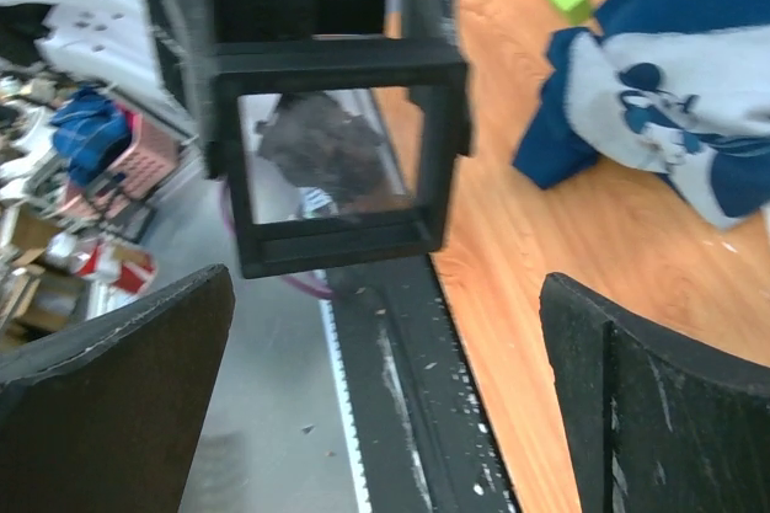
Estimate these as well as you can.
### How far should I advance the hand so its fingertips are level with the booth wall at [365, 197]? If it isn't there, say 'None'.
None

### At which pixel can you see any garment, and how far away, in centimetres? If it isn't there, say 'None'.
[714, 107], 35.1 centimetres

